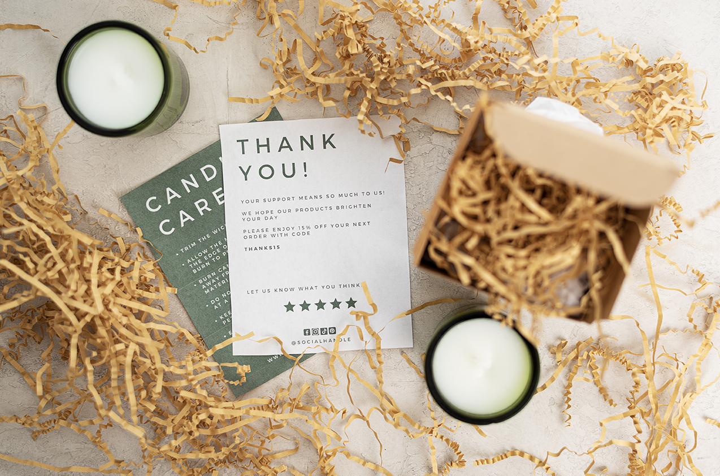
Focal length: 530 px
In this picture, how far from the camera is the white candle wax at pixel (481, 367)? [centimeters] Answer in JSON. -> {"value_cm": 30.8}
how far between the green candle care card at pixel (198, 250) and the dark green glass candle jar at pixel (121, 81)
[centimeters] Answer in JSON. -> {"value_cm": 11.3}
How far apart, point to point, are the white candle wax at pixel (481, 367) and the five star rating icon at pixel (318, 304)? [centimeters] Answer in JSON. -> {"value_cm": 11.2}
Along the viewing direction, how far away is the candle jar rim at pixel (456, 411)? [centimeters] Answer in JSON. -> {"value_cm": 30.8}
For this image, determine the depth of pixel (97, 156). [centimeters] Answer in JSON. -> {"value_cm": 34.8}
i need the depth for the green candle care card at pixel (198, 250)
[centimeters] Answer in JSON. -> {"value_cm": 34.8}
